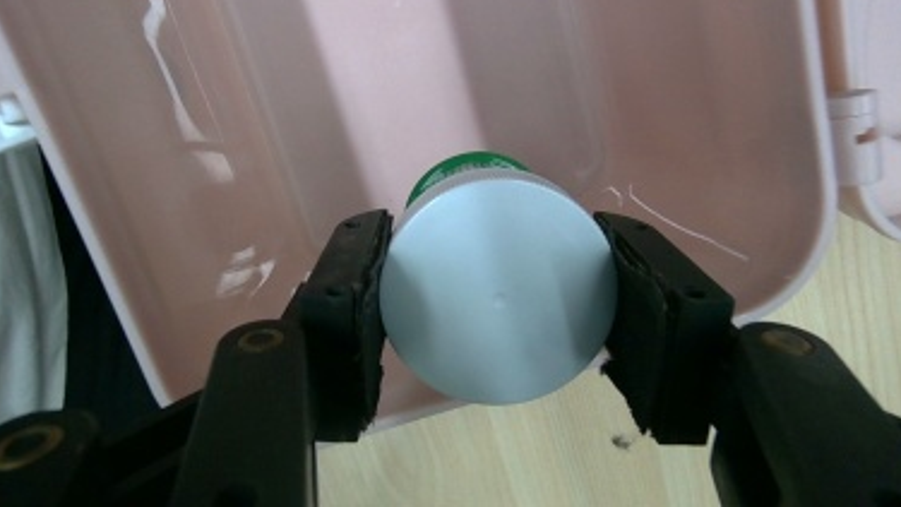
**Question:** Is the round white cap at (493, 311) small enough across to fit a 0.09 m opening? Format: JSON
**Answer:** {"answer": true}

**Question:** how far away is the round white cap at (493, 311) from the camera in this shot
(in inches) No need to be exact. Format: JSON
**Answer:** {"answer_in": 3}

